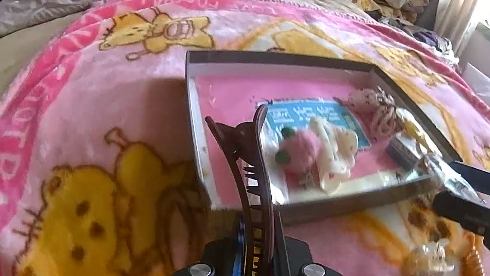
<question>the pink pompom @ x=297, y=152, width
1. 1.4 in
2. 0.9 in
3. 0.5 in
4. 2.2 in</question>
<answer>1. 1.4 in</answer>
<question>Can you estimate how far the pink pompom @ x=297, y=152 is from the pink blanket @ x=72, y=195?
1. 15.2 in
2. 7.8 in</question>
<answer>2. 7.8 in</answer>
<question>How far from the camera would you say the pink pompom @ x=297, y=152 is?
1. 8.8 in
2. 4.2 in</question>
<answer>1. 8.8 in</answer>
